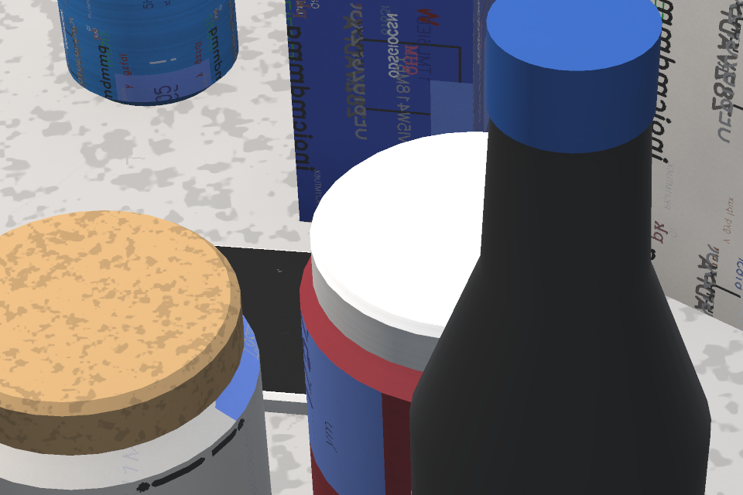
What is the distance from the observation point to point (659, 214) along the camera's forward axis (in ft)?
2.082

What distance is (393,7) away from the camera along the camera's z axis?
626 mm

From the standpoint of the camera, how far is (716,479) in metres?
0.590

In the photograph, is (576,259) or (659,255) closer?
(576,259)

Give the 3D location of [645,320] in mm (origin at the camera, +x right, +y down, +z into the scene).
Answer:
(51, 14, 384)

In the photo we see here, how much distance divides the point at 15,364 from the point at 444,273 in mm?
105

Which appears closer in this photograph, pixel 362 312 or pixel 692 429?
pixel 692 429

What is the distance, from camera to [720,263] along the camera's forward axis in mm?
628

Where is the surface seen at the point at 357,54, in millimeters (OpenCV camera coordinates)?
(-4, -60, 640)

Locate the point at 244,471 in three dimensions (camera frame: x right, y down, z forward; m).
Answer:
(-0.027, 0.049, 0.450)

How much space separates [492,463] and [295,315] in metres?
0.252

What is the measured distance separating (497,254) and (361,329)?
0.331 feet

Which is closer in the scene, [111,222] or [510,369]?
[510,369]

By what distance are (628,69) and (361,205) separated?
158 mm

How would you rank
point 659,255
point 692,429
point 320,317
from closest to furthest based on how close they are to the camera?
point 692,429 < point 320,317 < point 659,255

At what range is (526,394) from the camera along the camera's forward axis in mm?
383

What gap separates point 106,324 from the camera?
0.433m

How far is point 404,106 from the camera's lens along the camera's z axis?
0.649 meters

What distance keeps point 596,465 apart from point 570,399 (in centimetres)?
1.5

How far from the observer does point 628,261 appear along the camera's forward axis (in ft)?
1.227

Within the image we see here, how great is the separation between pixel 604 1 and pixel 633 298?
0.057 metres

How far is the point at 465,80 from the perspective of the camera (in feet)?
2.094

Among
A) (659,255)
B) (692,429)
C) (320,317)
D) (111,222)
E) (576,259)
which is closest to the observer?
(576,259)
